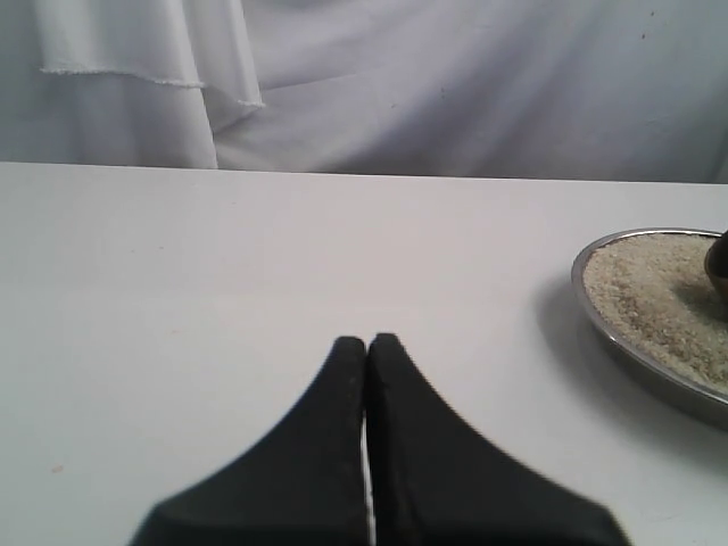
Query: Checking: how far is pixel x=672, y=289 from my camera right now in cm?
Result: 43.7
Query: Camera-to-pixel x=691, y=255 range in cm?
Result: 47.3
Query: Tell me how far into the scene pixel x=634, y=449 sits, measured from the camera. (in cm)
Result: 33.6
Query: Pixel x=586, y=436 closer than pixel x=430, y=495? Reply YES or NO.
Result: NO
